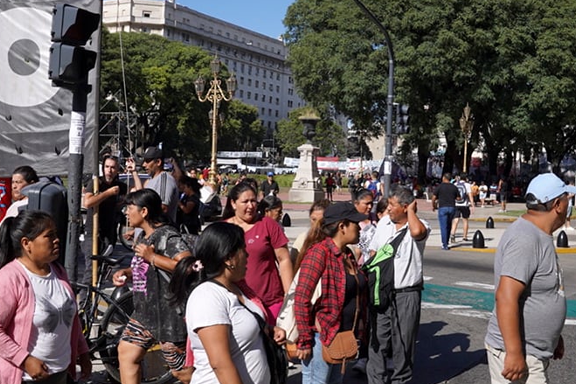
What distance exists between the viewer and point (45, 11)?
8.77 meters

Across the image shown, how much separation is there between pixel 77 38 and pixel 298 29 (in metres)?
44.2

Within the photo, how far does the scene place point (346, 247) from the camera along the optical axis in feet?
18.9

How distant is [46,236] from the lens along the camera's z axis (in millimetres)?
3713

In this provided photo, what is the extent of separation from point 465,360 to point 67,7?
4943 mm

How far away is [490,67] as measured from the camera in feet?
134

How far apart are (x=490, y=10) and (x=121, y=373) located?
125 ft

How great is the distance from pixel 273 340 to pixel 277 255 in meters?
2.36

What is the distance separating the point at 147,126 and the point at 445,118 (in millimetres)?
43964

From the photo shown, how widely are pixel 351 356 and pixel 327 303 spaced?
38cm

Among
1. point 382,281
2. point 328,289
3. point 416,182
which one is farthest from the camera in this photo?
point 416,182

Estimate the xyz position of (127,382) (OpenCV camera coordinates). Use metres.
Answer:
(-1.04, 1.23, 5.58)

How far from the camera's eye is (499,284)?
421cm

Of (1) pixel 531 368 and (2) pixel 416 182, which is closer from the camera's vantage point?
(1) pixel 531 368

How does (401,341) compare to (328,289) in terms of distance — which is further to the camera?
(401,341)

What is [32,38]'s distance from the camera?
8.78 meters

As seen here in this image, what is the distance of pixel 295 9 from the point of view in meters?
49.1

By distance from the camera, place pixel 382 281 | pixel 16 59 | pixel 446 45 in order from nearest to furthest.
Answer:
pixel 382 281 → pixel 16 59 → pixel 446 45

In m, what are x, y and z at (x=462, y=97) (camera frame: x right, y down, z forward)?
(8.54, -4.61, 41.24)

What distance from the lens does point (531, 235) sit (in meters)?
4.17

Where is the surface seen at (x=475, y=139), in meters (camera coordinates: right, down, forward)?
(9.98, -2.80, 45.13)

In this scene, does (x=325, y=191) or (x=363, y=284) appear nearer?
(x=363, y=284)

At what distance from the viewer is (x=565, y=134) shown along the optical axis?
179ft
